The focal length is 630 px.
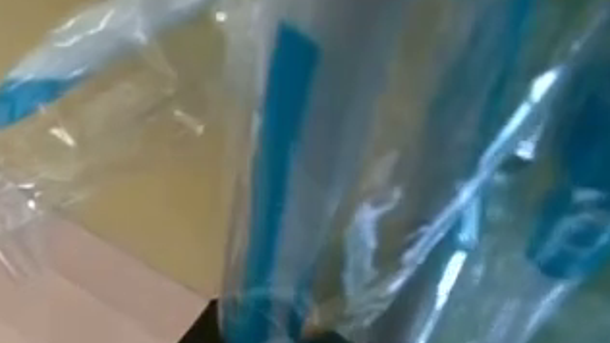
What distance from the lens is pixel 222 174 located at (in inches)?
6.36

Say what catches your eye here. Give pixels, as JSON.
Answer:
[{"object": "toothbrush", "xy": [263, 168]}]

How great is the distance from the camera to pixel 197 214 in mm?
174

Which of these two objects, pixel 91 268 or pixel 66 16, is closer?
pixel 66 16

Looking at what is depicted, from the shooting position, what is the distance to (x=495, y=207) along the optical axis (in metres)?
0.17

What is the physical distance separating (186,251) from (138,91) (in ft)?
0.19

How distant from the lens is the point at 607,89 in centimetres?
15.0

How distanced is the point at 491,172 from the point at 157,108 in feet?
0.27

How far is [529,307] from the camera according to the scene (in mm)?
189

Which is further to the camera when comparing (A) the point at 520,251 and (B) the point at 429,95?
(A) the point at 520,251

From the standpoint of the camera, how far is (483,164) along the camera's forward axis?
6.44 inches

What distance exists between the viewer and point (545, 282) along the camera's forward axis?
0.18m

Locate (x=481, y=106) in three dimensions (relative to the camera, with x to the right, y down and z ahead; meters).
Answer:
(0.040, -0.014, 0.155)

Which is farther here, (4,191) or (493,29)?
(4,191)

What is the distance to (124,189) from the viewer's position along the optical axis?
0.17m

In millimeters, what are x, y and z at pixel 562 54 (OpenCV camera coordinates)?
(54, -24, 146)

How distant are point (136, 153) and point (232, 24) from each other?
0.154 ft
